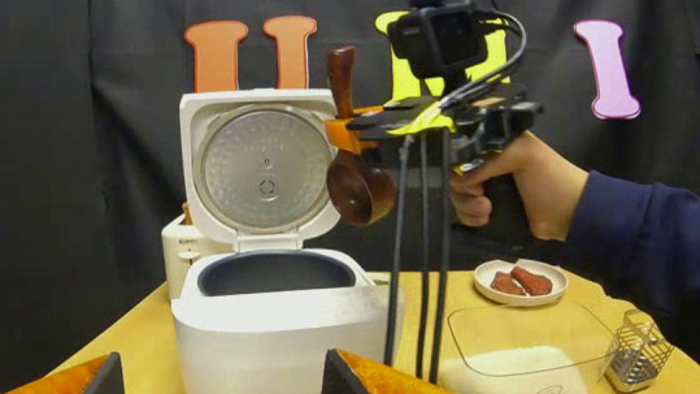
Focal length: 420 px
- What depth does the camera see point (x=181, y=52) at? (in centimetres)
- 82.8 cm
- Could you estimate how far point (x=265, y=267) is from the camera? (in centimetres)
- 55.5 cm
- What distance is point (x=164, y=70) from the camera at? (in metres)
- 0.821 m
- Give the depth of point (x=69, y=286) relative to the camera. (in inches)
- 28.9 in
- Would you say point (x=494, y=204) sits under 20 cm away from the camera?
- no
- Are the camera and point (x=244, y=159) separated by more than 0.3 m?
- yes
